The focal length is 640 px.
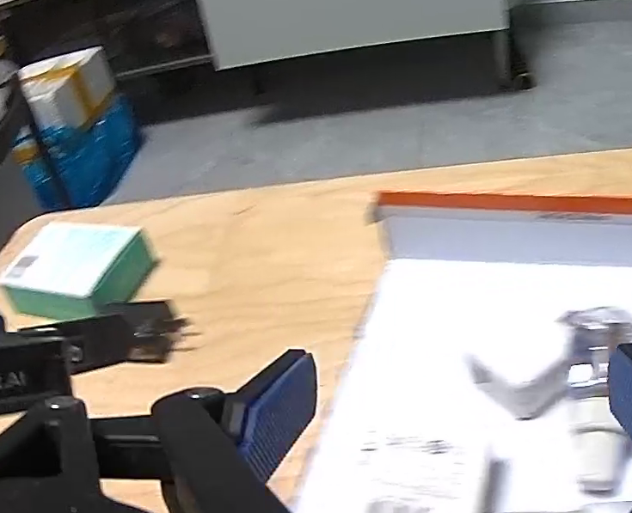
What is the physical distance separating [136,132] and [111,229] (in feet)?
3.66

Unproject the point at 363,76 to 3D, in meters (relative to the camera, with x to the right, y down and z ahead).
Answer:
(0.108, -0.439, 1.530)

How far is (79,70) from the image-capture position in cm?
127.7

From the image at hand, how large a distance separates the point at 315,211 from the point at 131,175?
3.477 ft

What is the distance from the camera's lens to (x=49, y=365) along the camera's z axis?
0.18m

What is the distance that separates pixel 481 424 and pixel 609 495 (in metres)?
0.07

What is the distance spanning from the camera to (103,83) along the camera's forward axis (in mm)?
1364

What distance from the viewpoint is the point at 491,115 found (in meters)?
1.27

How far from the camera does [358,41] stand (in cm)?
120.8

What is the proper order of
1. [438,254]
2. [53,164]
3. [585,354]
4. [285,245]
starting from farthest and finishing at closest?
[53,164] → [285,245] → [438,254] → [585,354]

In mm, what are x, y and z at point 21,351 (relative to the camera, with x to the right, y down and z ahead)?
(-89, 29, 177)

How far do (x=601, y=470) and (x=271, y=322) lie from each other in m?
0.20

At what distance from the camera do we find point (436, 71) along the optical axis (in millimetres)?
1465

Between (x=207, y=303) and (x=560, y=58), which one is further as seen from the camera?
(x=560, y=58)

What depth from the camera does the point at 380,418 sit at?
0.29 meters

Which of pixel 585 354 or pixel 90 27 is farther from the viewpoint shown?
pixel 90 27

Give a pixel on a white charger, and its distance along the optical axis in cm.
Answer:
[518, 389], 25.7 cm

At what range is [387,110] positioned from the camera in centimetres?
137.4

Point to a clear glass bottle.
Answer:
(592,376)
